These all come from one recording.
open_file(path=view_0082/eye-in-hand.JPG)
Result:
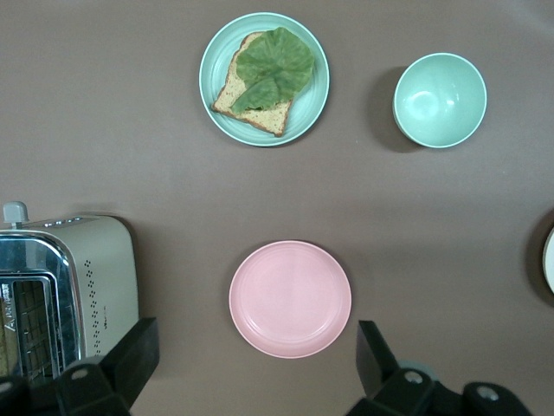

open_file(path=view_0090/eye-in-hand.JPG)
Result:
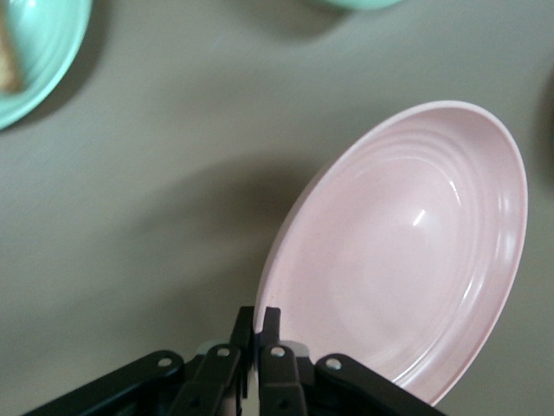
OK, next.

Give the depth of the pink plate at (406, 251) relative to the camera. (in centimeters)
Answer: 20.2 cm
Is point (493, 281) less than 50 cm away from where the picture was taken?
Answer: Yes
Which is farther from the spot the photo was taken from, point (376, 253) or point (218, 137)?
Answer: Point (218, 137)
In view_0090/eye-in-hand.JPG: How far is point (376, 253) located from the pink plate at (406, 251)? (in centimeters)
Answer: 2.2 cm
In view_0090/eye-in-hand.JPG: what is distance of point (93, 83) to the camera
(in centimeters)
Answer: 21.8 cm
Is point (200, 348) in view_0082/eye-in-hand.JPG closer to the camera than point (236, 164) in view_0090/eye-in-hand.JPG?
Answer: No
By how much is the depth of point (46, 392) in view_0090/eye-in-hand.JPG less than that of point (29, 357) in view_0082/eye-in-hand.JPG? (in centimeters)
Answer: 15.9 cm
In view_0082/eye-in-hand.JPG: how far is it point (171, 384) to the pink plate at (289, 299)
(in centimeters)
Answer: 26.0 cm
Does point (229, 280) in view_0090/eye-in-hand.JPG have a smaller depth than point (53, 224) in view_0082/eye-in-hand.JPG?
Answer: Yes
